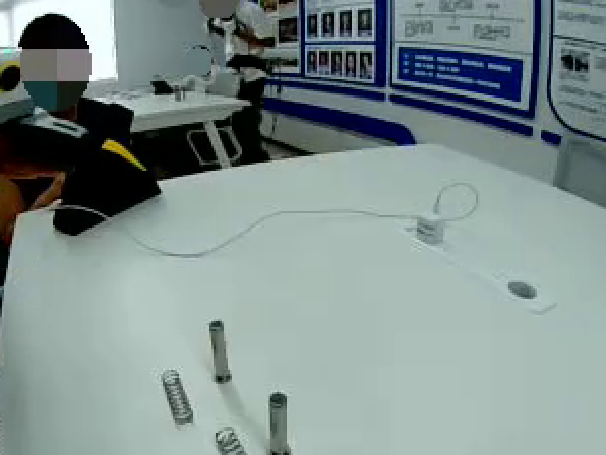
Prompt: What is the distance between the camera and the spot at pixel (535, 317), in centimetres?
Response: Around 44.2 cm

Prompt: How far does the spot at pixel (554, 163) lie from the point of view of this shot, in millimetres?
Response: Around 2027 mm

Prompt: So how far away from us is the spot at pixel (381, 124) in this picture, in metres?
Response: Around 3.192 m

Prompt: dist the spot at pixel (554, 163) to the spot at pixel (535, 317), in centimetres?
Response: Around 197.8 cm

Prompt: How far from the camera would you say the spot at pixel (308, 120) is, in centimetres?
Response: Around 404.0 cm

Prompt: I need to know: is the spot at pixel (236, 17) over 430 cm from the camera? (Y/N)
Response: N

